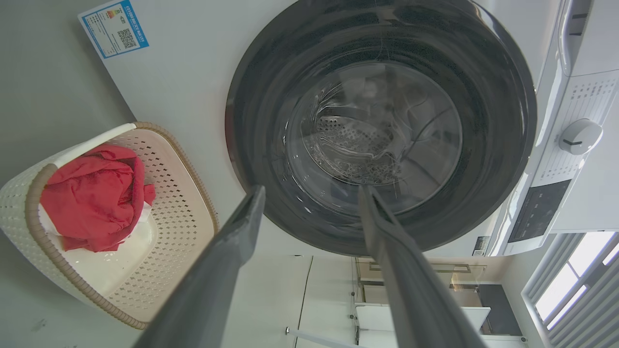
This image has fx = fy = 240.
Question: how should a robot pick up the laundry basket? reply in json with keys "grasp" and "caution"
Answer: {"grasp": "close the fingers over the rim of the basket wall and lift slowly", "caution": "keep it level so nothing inside falls out"}

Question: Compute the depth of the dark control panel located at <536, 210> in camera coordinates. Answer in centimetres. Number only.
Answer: 47.0

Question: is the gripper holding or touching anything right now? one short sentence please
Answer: no, its fingers are open with nothing between them.

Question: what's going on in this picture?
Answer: a two-fingered gripper is in front of a white front-loading washing machine with a dark round door, next to a light-coloured basket with red cloth in it.

